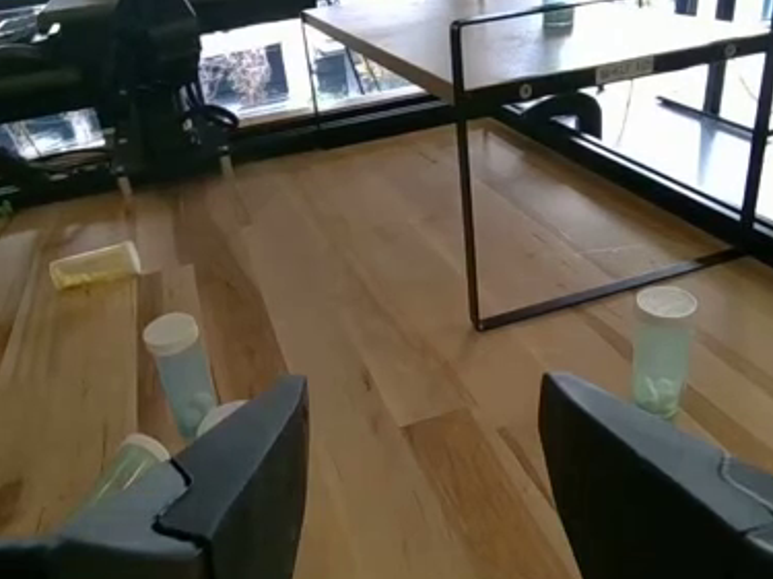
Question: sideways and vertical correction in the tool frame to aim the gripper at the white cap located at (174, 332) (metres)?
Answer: 0.110 metres left, 0.083 metres down

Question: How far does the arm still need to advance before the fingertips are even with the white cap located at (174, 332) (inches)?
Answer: around 8.1 inches

